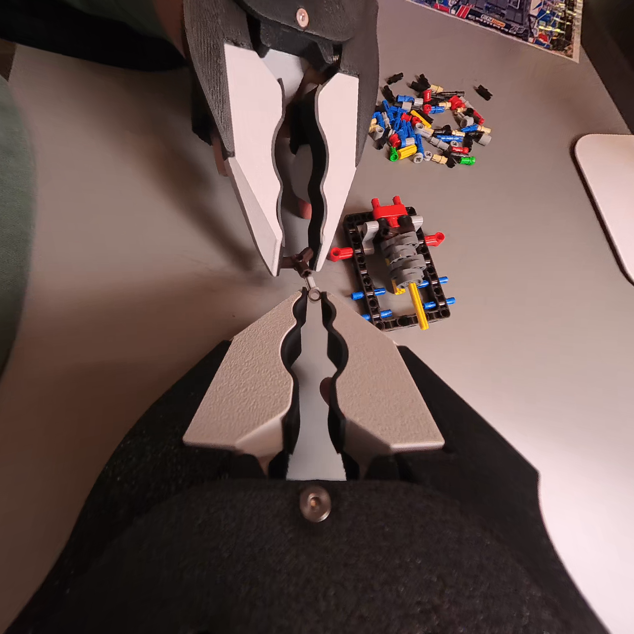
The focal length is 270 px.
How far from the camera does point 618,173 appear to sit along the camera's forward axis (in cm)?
24.4

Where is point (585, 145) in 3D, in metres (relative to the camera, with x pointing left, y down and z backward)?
(-0.252, -0.162, -0.250)

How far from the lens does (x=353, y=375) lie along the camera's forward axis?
0.082m

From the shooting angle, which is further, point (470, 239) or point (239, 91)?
point (470, 239)

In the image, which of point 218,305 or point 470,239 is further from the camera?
point 470,239

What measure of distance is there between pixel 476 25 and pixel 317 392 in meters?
0.426

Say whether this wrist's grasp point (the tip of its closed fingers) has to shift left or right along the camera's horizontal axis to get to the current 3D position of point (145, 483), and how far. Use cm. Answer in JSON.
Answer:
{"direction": "left", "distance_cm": 3.6}

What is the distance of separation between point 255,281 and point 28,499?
16.4cm

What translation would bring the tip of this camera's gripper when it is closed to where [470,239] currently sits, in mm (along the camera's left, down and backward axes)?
(-122, -47, -58)

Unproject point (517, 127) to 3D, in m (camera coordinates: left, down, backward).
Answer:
(-0.191, -0.181, -0.253)

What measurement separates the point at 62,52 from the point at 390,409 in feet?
1.197

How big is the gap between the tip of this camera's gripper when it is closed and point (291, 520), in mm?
117

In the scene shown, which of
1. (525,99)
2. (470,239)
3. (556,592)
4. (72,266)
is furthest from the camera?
(525,99)

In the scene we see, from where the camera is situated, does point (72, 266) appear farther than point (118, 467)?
Yes

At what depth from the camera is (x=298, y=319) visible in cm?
11.6

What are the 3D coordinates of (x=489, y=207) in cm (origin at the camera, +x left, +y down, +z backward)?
(-14.4, -9.1, -22.2)

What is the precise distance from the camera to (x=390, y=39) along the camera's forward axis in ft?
0.887

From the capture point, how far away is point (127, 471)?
0.058 metres

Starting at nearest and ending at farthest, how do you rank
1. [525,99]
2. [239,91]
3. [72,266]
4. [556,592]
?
[556,592]
[239,91]
[72,266]
[525,99]

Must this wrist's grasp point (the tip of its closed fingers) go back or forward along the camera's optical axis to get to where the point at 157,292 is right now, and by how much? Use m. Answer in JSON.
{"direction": "forward", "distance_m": 0.021}

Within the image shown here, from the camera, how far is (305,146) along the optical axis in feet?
0.540

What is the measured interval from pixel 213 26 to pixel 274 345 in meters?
0.129

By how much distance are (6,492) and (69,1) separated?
337 millimetres

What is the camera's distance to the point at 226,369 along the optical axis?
84 mm

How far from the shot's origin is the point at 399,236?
17.0 cm

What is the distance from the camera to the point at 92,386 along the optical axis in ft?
0.505

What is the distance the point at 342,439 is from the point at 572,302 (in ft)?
0.765
